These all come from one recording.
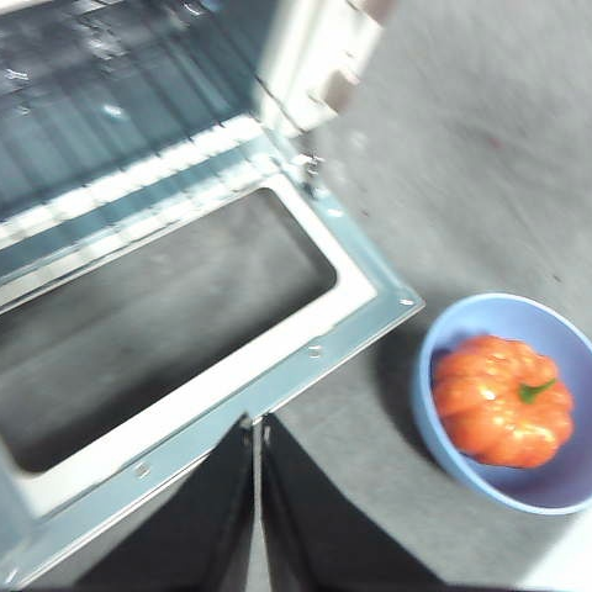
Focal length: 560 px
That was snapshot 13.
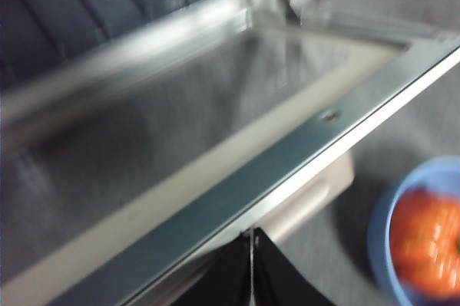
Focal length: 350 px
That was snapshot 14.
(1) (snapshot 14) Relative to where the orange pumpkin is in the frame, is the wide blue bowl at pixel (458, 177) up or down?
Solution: Up.
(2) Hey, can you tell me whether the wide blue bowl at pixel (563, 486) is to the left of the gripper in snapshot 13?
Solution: No.
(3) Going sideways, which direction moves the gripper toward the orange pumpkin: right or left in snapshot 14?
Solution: Right.
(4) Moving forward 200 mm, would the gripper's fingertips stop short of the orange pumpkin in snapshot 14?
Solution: No.
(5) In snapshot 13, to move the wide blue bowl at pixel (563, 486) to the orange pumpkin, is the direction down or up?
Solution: Up.
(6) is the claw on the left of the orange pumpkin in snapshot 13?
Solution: Yes.
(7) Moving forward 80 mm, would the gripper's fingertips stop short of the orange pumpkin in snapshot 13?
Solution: Yes.
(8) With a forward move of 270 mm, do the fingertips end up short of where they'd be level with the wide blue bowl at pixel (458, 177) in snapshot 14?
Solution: No.
